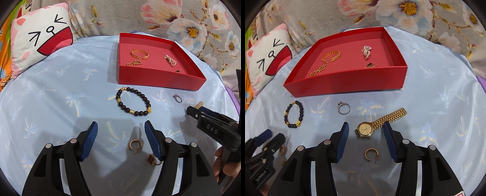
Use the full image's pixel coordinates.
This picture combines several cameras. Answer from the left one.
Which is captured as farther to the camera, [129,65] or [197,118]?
[129,65]

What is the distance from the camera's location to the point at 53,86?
6.77 inches

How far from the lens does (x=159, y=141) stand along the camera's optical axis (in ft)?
0.242

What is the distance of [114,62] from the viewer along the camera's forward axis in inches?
9.92

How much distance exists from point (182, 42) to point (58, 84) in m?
0.537

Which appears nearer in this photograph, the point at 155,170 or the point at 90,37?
the point at 155,170

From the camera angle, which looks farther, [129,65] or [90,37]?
[90,37]

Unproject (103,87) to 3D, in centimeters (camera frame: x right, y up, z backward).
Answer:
(-3.5, 2.1, -18.5)

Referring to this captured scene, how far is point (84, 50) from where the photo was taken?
27.8 centimetres

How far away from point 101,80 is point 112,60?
95 millimetres

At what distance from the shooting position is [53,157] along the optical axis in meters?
0.049

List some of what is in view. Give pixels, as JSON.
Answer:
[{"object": "dark bead bracelet", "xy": [133, 104]}, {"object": "red clover ring", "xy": [153, 159]}, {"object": "cat-face pillow", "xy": [41, 43]}, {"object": "gold chain", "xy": [135, 62]}, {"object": "silver ring", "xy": [177, 98]}, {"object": "gold hoop earring", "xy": [135, 145]}]

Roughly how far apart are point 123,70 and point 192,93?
208 mm

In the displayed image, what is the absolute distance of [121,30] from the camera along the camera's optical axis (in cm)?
36.9

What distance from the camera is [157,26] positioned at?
308mm

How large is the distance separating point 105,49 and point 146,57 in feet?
0.487

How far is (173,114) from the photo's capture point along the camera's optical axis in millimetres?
156

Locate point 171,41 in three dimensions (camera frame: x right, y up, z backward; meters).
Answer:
(0.219, 0.246, -0.302)
